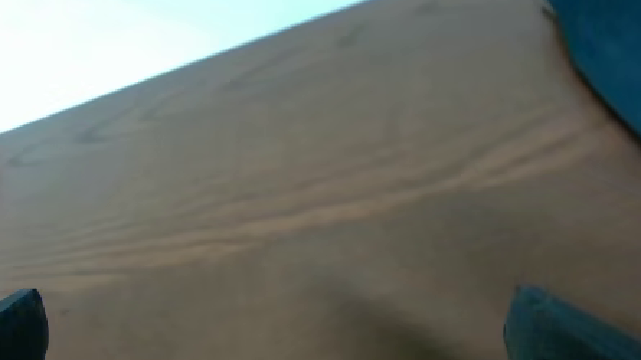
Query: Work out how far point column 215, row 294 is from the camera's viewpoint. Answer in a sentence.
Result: In this image, the depth of point column 215, row 294 is roughly 12.0 in.
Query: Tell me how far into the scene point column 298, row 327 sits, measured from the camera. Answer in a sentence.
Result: Point column 298, row 327 lies at roughly 10.6 in from the camera.
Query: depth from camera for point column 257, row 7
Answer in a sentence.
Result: The camera is separated from point column 257, row 7 by 21.8 in.
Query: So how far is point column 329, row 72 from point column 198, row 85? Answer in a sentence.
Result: The actual distance between point column 329, row 72 and point column 198, row 85 is close to 6.8 in.
